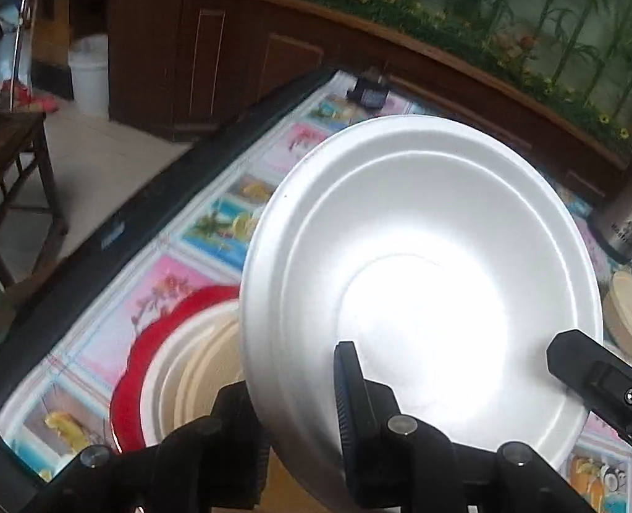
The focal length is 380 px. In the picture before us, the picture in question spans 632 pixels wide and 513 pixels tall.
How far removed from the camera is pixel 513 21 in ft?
3.37

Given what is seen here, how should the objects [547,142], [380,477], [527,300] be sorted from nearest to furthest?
1. [380,477]
2. [527,300]
3. [547,142]

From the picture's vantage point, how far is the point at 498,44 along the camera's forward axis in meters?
1.10

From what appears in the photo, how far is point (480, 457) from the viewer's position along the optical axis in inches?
2.74

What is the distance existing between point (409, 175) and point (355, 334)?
59 millimetres

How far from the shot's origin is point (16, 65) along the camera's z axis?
56.85 inches

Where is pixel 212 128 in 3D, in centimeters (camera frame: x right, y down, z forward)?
(-47.0, -58.8, 162.9)

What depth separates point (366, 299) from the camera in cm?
13.8

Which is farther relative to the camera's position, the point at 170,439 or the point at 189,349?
the point at 189,349

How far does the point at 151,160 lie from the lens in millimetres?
1493

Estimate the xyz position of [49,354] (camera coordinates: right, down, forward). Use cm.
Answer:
(-19.7, 7.4, 22.5)

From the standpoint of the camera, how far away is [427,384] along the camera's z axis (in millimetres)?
132

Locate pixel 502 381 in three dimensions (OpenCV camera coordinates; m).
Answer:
(0.075, 0.050, 0.133)

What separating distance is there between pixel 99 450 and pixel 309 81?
0.67m

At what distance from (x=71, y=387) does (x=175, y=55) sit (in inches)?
56.90

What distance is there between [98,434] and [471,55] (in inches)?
56.96

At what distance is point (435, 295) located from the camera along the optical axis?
144 mm

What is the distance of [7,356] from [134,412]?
134mm

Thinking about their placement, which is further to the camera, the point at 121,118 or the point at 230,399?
the point at 121,118

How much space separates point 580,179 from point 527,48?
546 millimetres

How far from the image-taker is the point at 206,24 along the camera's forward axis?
1.24m

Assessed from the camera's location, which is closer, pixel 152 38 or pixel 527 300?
pixel 527 300

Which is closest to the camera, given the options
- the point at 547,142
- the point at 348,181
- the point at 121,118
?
the point at 348,181
